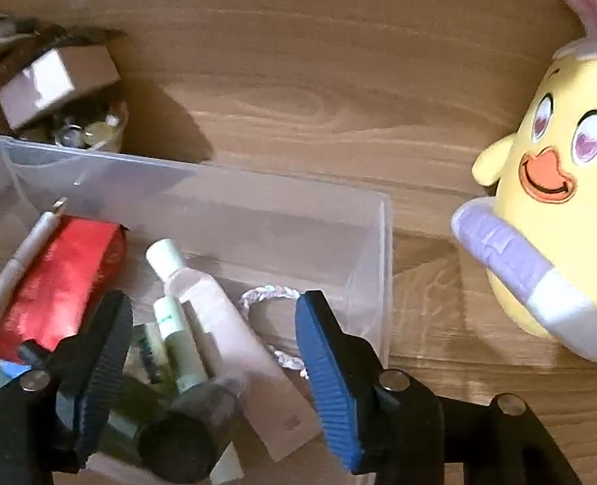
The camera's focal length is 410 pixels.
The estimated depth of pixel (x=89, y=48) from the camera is 25.6 cm.
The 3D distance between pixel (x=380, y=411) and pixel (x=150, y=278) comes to 20.3 cm.
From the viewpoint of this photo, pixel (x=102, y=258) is 22.3 cm away.
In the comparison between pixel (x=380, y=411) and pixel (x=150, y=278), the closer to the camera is pixel (x=380, y=411).
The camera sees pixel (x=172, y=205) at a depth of 23.4 cm.
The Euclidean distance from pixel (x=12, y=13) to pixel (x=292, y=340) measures 35.3 cm.
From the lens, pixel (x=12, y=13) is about 25.5 cm away.
